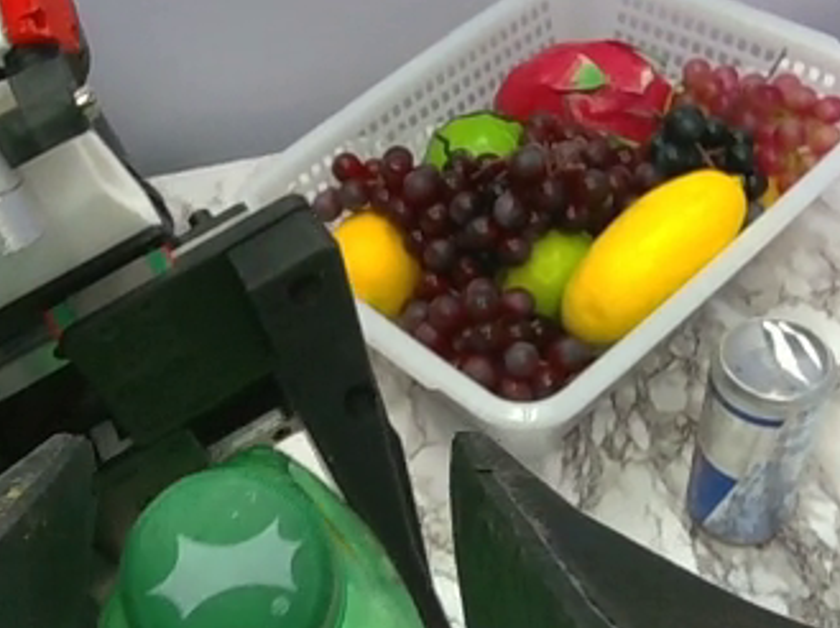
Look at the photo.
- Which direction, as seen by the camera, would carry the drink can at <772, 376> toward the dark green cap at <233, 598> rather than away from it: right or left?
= left
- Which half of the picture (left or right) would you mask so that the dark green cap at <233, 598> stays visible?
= right
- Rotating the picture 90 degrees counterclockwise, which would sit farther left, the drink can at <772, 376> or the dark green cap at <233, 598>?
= the drink can
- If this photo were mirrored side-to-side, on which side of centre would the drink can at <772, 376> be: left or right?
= left
